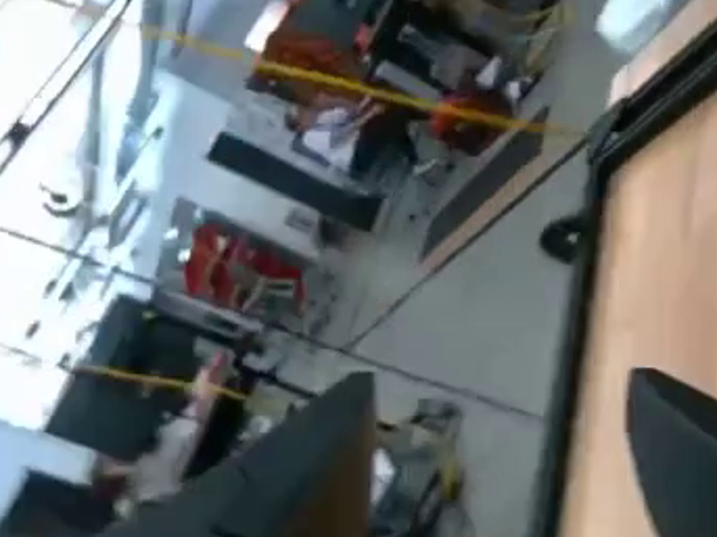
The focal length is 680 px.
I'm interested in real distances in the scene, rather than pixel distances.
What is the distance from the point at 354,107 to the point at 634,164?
3865 millimetres

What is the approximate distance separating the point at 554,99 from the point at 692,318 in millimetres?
3240

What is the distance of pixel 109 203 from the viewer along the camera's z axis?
450.4cm

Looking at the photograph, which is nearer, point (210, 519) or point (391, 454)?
point (210, 519)

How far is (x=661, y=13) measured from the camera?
124.1 centimetres

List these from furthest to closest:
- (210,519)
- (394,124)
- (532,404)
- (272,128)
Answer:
(272,128), (394,124), (532,404), (210,519)

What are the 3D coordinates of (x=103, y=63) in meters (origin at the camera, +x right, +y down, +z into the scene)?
(-1.615, -1.316, 4.617)

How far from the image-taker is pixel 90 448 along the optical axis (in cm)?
271.8

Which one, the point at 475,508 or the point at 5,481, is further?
the point at 5,481

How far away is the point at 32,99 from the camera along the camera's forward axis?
4.14 metres

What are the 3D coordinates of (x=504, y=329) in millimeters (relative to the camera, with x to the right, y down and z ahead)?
(630, 259, 2836)

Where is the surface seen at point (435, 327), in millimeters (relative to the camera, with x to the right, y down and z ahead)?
(436, 323, 3710)

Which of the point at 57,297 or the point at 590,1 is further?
the point at 57,297

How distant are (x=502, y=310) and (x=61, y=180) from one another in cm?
289.8

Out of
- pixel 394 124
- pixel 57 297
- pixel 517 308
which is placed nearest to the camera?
pixel 517 308

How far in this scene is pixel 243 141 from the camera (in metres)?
5.13

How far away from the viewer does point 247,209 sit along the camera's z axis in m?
5.06

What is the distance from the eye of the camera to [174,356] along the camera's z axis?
277.8 cm

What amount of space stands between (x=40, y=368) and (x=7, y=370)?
150 mm

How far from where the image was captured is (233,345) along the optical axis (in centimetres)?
280.2

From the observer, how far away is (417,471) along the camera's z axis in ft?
9.76

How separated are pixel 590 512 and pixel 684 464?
18.48 inches

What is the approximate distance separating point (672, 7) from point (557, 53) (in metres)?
2.74
